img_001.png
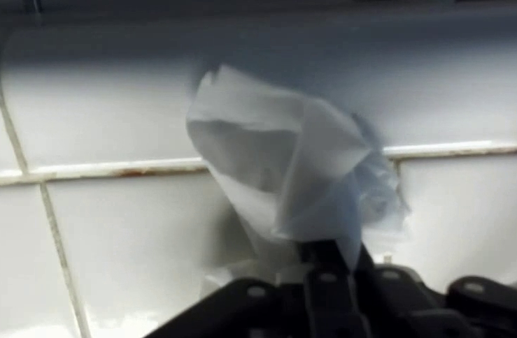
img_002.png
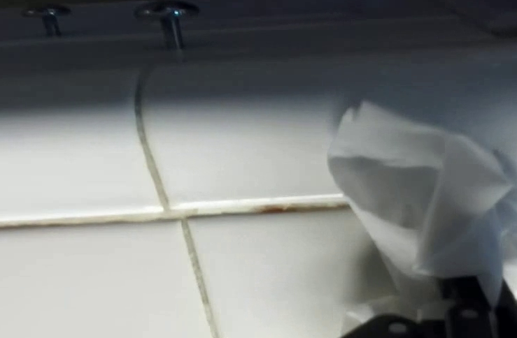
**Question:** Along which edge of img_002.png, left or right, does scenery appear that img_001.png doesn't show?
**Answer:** left

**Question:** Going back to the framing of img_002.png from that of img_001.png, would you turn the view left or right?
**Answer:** left

